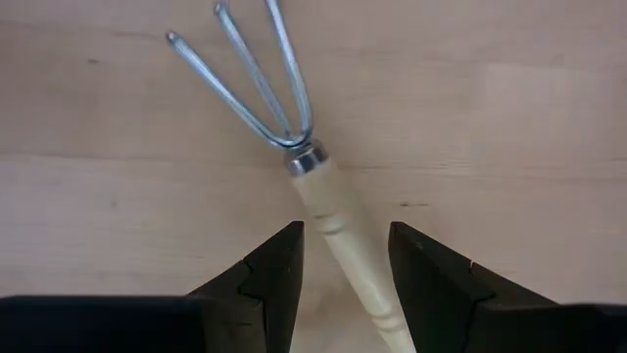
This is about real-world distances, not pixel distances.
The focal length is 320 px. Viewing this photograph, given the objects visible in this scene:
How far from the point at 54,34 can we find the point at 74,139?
37 mm

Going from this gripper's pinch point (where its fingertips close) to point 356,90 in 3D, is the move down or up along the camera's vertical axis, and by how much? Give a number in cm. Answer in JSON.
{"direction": "up", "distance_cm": 5.4}

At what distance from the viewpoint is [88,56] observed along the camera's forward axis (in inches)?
4.44

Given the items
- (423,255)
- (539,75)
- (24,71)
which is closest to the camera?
(423,255)

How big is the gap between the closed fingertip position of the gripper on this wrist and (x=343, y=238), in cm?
1.1

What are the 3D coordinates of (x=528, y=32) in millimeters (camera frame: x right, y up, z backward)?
(89, 61, -131)

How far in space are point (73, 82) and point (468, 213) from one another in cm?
16.7

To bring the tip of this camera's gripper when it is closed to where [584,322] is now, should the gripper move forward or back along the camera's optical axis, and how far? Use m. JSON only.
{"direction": "back", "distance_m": 0.072}

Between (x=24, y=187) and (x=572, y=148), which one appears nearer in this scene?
(x=24, y=187)

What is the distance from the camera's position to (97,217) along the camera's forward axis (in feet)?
0.404

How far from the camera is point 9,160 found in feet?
0.380

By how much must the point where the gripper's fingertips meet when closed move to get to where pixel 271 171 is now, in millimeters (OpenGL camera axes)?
(-28, 22, -19)

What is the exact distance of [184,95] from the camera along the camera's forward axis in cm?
11.9

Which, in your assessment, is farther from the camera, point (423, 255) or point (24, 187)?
point (24, 187)

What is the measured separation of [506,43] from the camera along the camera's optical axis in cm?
13.0

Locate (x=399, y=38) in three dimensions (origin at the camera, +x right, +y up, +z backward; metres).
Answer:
(0.033, 0.056, -0.125)

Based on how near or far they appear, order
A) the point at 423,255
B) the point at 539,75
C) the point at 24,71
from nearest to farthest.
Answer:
1. the point at 423,255
2. the point at 24,71
3. the point at 539,75

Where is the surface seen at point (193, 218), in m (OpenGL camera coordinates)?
(-0.050, -0.016, -0.128)

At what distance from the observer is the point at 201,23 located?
0.378 ft

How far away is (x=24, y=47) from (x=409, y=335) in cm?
17.9

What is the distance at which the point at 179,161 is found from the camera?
12.3 centimetres

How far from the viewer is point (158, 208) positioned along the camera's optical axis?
12.5 cm

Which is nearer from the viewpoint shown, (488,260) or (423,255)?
(423,255)

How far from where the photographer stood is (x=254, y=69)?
120 mm

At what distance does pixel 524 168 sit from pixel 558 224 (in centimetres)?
3.5

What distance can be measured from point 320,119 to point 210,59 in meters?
0.047

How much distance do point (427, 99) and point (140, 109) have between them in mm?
113
